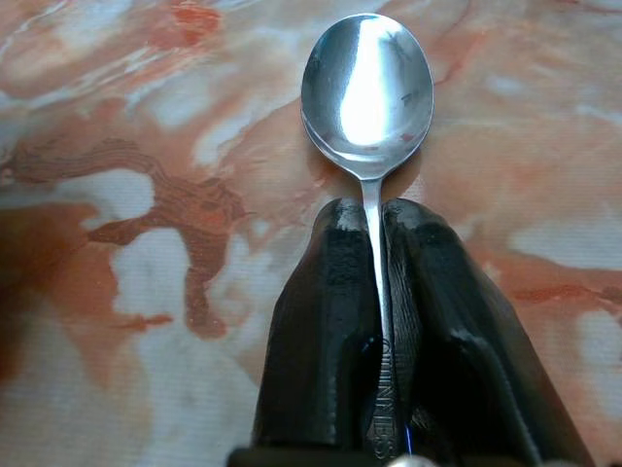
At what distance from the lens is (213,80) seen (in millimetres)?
153

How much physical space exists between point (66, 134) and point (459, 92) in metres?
0.139

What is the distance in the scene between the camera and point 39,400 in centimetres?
8.6

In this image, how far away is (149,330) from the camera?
0.093 metres

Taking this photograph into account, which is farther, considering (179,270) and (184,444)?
(179,270)

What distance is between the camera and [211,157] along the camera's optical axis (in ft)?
0.416

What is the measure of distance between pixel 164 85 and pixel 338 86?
0.245ft

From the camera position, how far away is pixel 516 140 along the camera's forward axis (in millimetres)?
118

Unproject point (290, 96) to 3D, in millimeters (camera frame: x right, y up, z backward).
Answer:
(-8, 45, -136)

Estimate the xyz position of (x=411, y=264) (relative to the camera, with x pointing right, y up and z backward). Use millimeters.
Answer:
(20, -7, -81)

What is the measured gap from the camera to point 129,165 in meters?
0.129

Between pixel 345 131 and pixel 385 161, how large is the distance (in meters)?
0.015

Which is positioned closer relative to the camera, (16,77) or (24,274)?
(24,274)

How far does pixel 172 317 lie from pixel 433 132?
90 millimetres

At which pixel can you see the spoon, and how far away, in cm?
(367,82), 12.3 cm

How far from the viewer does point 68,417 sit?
82 millimetres

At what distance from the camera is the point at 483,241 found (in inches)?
3.79

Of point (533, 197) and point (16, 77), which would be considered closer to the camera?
point (533, 197)
